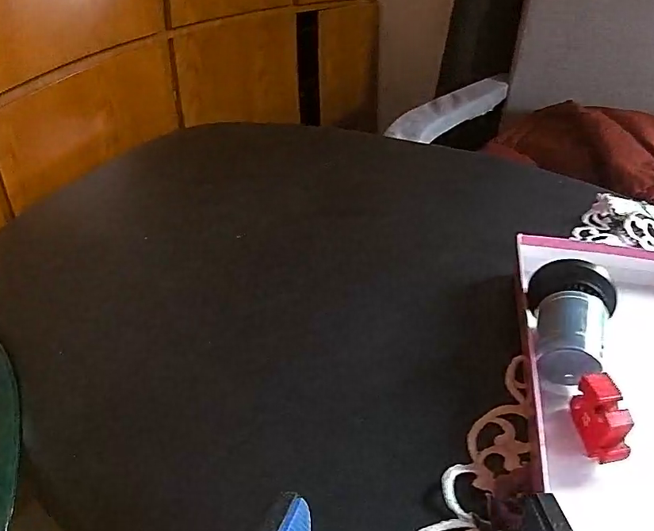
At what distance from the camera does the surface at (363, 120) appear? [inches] 58.3 in
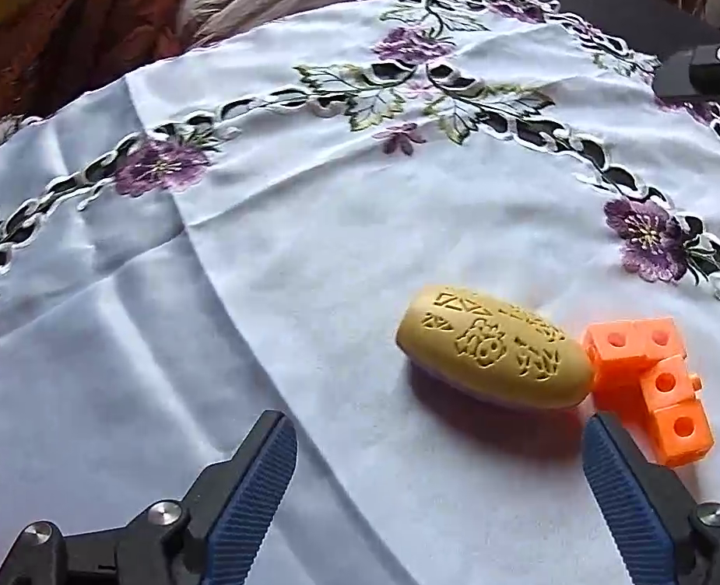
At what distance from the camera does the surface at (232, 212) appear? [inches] 9.5 in
